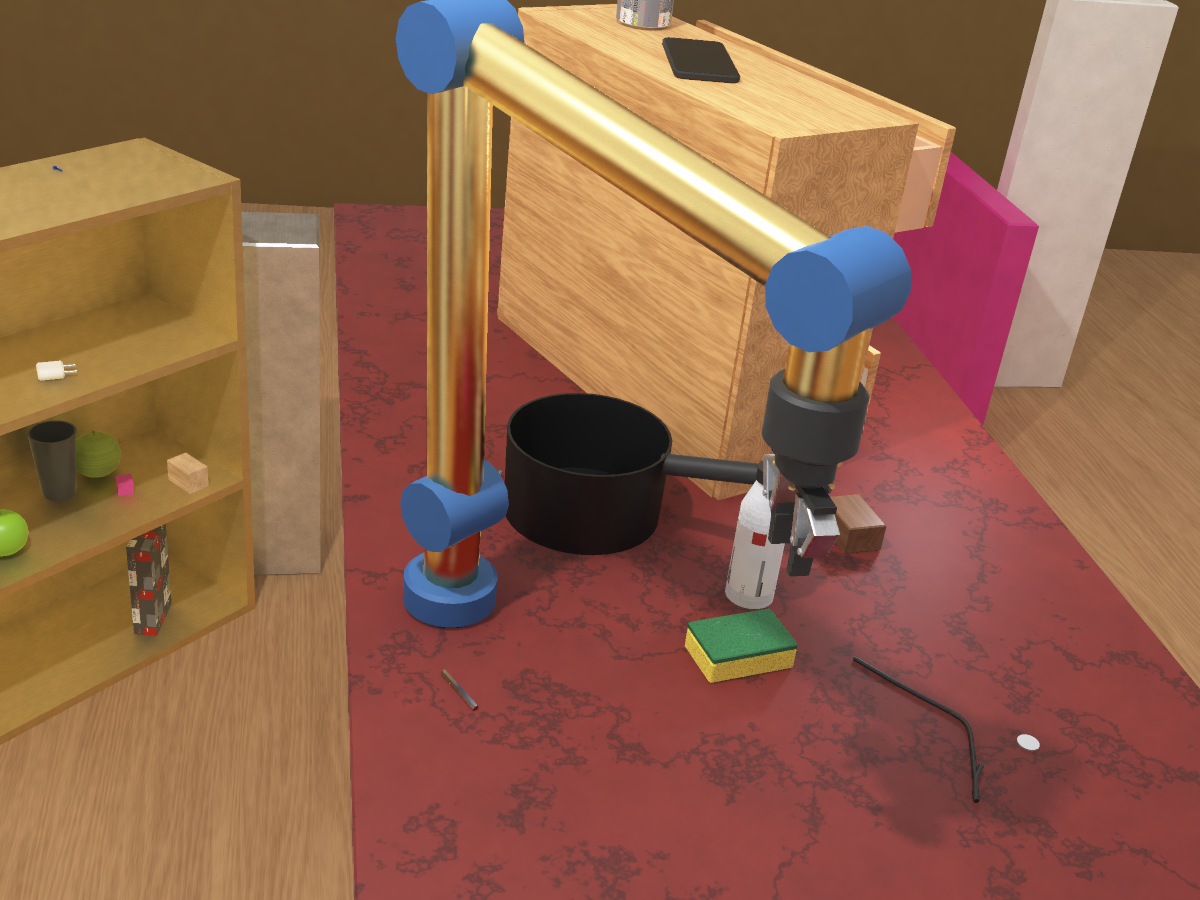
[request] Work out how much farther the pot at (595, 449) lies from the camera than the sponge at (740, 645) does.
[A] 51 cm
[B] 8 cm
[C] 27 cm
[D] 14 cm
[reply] C
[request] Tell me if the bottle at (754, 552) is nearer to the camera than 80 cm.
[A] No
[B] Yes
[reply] A
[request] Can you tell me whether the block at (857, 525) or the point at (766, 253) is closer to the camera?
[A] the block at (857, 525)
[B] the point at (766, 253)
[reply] B
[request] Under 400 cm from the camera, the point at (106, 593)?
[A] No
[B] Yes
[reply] B
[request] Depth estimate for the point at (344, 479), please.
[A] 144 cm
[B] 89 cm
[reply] A
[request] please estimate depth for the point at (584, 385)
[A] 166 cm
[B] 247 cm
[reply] A
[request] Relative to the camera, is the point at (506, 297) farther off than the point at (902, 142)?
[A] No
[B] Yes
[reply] B
